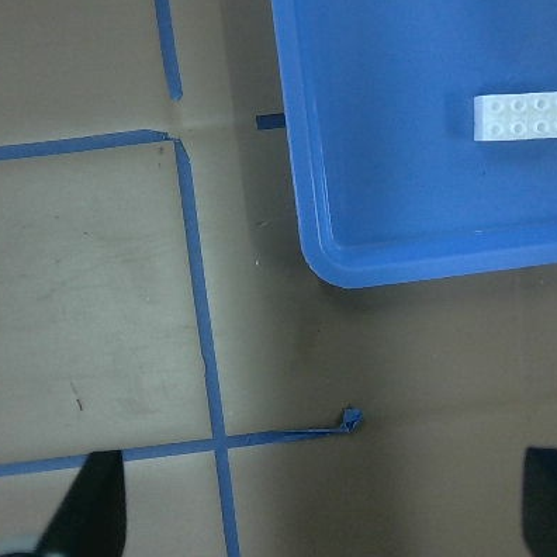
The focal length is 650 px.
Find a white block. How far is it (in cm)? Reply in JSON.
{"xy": [523, 114], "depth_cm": 45.5}
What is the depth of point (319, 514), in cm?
51.4
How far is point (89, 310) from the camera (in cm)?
48.7
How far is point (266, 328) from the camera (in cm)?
49.3
